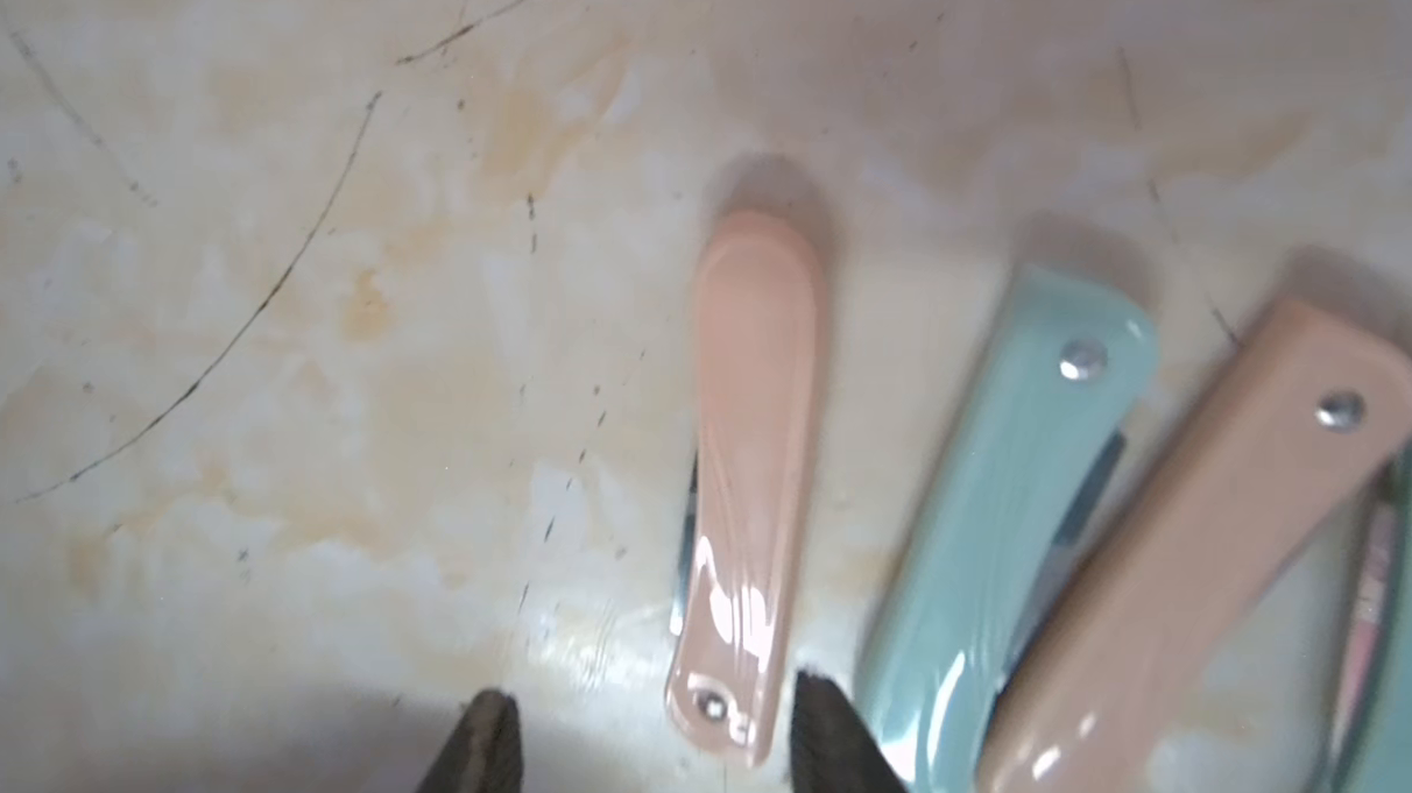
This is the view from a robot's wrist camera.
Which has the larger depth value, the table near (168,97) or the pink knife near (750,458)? table
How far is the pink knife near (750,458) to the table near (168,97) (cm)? 14.1
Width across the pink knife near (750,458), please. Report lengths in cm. 2.1
